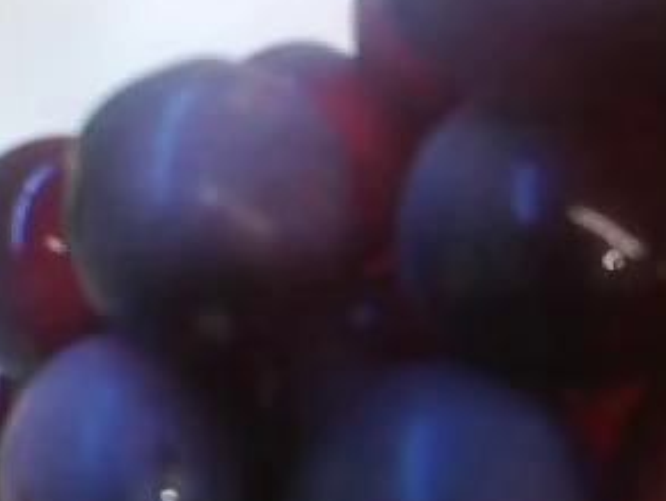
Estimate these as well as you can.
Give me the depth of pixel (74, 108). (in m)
0.437 metres

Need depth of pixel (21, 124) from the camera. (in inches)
16.6 inches

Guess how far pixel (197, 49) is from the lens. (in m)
0.486 metres

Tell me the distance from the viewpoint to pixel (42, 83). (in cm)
43.7 centimetres

